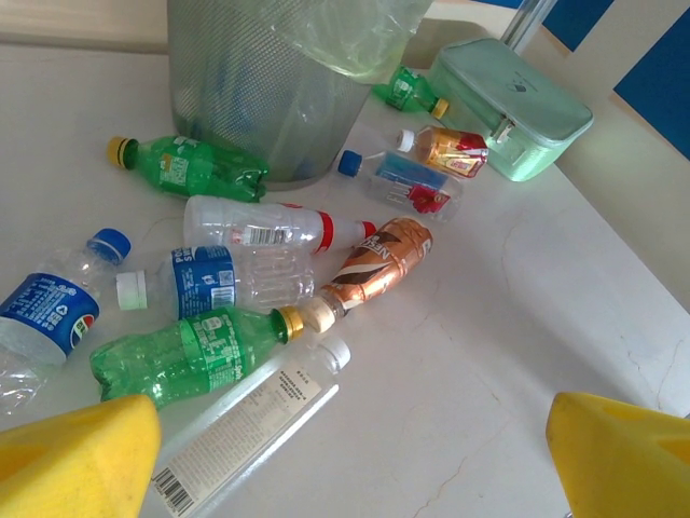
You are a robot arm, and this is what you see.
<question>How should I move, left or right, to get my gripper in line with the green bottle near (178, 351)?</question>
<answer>Left for the green bottle near (178, 351).</answer>
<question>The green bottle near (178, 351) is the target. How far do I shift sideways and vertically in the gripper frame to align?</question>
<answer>Move 123 millimeters left and 119 millimeters down.</answer>
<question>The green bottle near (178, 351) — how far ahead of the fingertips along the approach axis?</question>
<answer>Approx. 174 millimeters.</answer>
